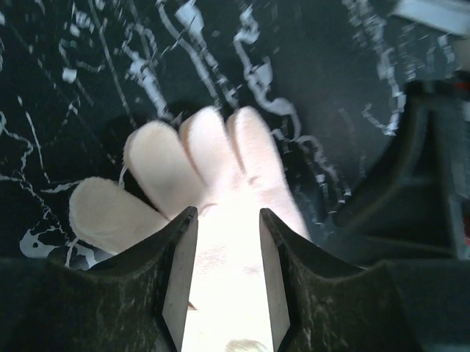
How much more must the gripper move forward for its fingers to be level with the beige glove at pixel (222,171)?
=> ~3.8 centimetres
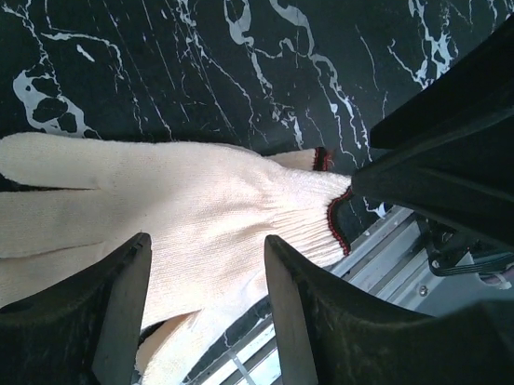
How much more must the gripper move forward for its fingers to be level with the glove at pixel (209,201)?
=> ~4.9 centimetres
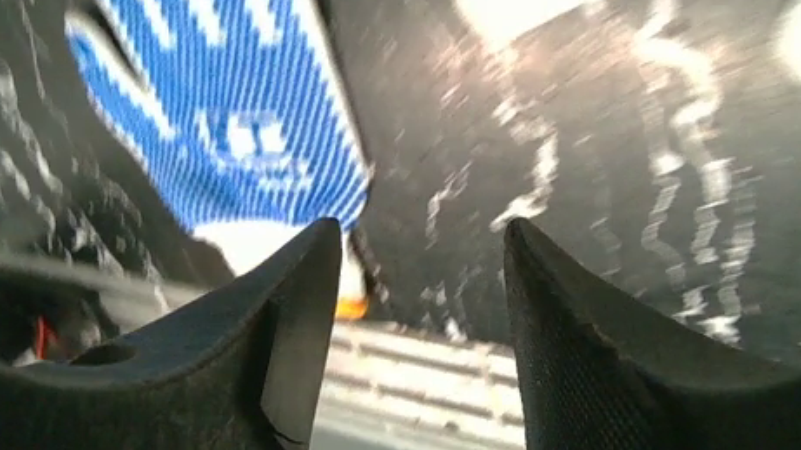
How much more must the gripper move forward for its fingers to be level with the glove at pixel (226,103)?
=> ~11.0 centimetres
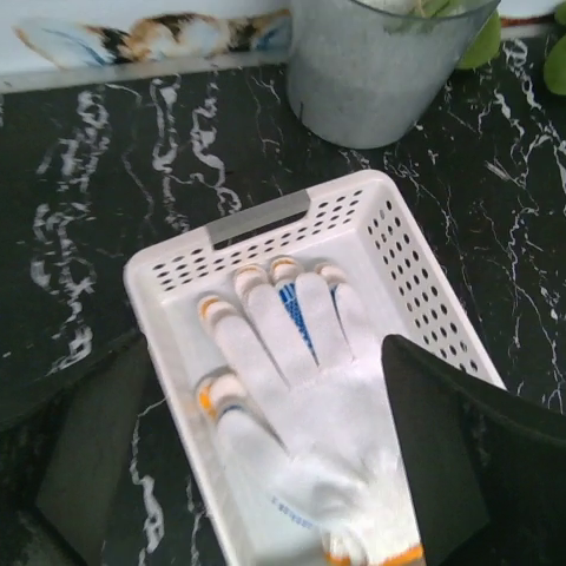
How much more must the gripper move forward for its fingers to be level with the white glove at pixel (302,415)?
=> ~6.8 centimetres
